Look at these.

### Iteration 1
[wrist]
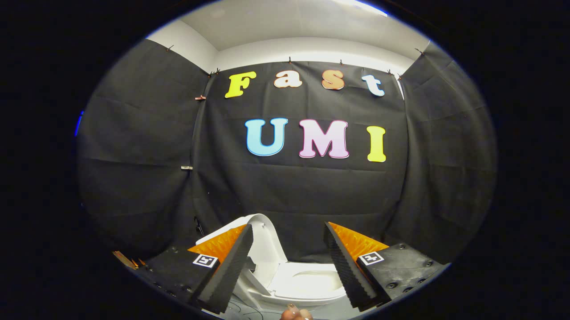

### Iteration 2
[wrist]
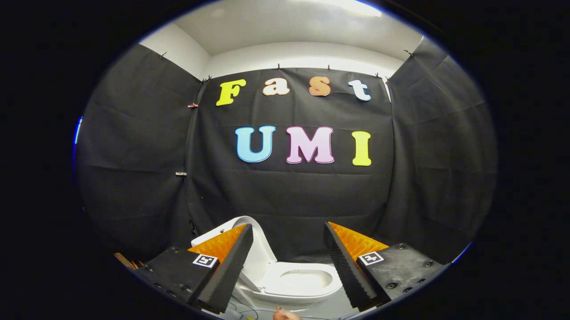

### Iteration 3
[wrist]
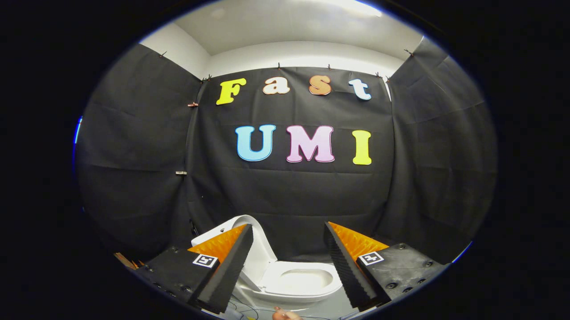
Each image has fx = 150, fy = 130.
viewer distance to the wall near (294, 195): 96.5 cm
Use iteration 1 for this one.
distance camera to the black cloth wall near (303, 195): 91.1 cm
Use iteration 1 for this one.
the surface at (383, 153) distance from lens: 89.9 cm
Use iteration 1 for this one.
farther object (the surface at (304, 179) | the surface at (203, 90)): the surface at (203, 90)
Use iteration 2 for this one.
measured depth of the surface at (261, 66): 127.4 cm
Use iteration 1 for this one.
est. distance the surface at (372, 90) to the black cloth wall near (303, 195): 119.8 cm
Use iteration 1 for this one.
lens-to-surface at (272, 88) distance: 109.1 cm
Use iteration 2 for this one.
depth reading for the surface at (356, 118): 104.8 cm
